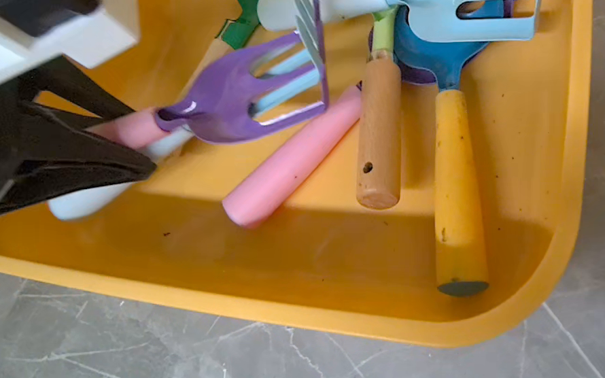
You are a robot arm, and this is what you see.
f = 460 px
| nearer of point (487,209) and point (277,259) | point (487,209) |
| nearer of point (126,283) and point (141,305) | point (126,283) |
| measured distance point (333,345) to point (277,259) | 0.06 metres |
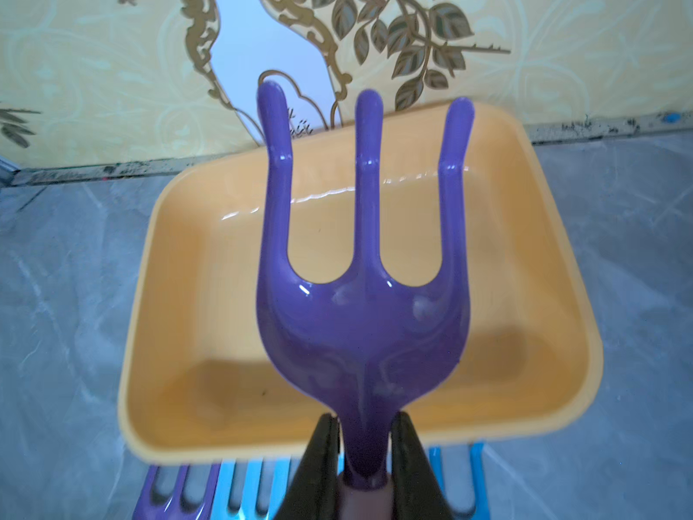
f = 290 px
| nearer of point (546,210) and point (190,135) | point (546,210) |
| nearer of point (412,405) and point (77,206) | point (412,405) |
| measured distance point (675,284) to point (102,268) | 0.60 metres |
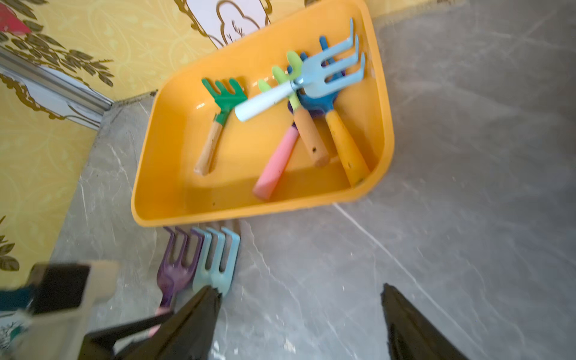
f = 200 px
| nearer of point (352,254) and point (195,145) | point (352,254) |
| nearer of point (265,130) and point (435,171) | point (435,171) |
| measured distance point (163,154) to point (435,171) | 0.40 metres |
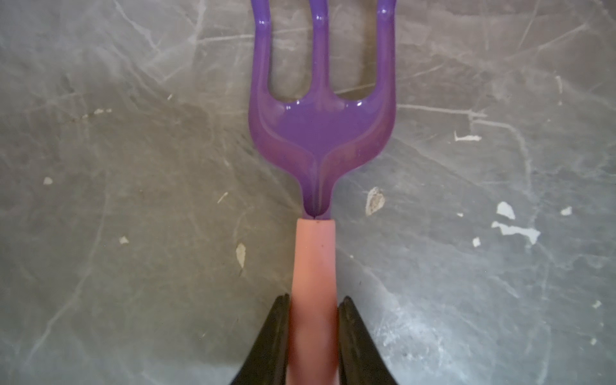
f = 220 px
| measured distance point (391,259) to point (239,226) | 0.08 metres |
